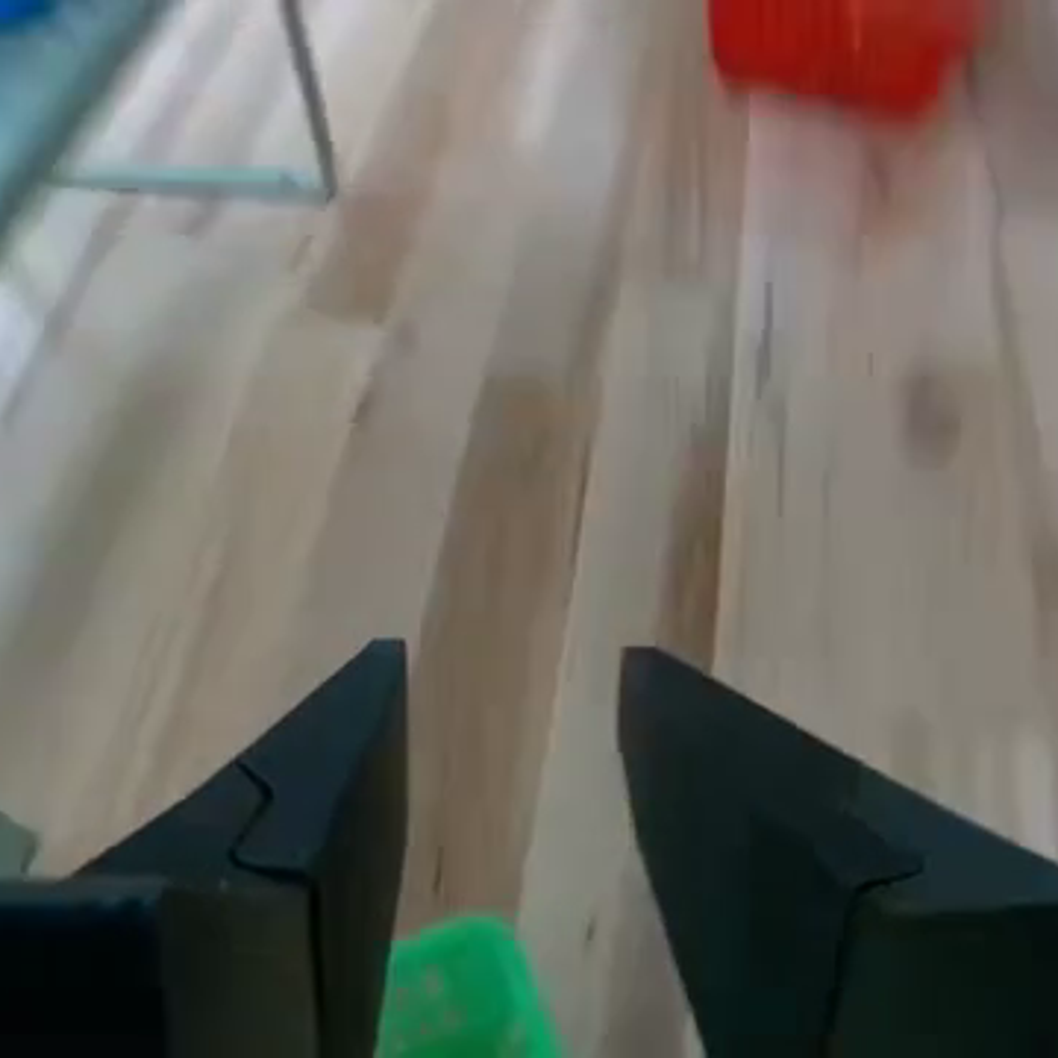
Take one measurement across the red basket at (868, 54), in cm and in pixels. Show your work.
Actual size ≈ 9.7 cm
Opposite edges: (715, 57), (962, 57)
Size in the image = 962 - 715 = 247 px
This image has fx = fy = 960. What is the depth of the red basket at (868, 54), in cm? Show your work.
Depth = focal length * actual size / size in the image = 960 * 9.7 / 247 = 37.7 cm
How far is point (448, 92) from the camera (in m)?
0.457
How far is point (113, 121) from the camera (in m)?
0.484
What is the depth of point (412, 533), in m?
0.322
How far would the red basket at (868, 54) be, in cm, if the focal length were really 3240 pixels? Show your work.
Depth = focal length * actual size / size in the image = 3240 * 9.7 / 247 = 127.2 cm
